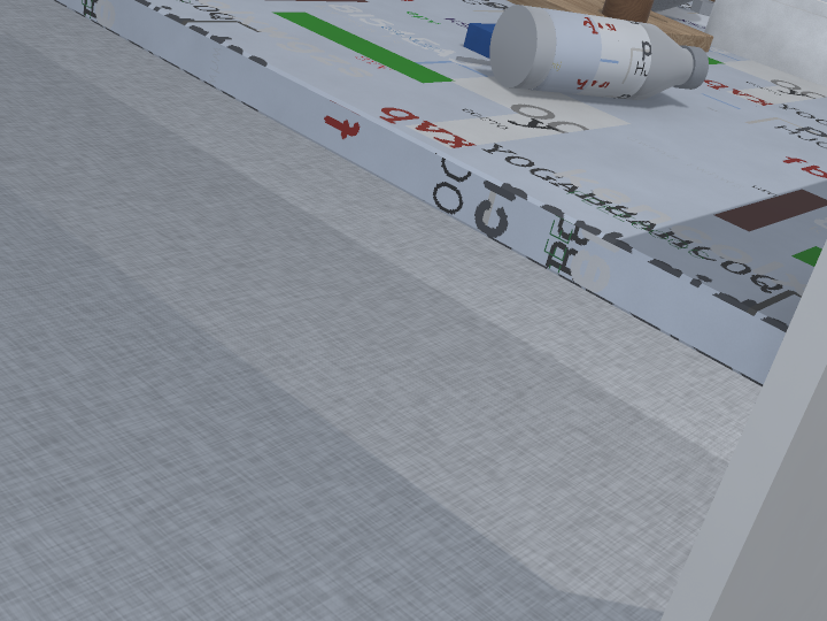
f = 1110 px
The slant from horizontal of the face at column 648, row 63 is 78°.
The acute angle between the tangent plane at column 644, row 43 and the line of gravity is 43°.
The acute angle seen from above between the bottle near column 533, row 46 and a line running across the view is 28°.
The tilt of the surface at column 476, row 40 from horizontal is 90°.
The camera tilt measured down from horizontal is 26°.
